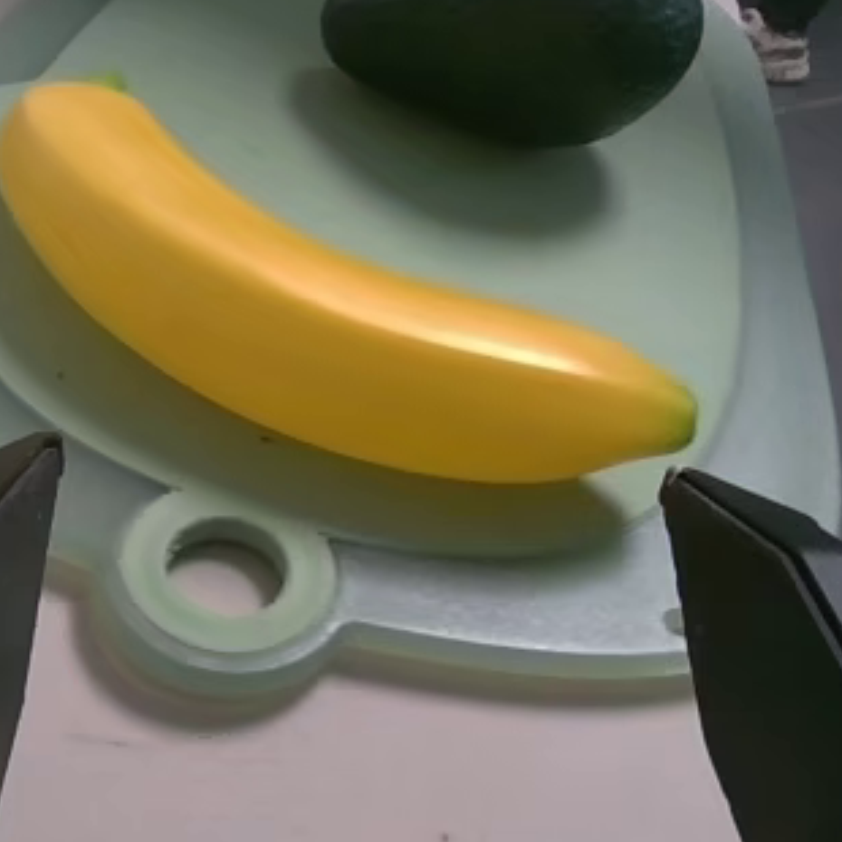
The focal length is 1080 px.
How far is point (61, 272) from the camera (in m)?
0.199
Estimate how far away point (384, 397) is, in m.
0.175
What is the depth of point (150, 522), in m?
0.171
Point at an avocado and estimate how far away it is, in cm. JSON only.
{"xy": [531, 23], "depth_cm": 23.8}
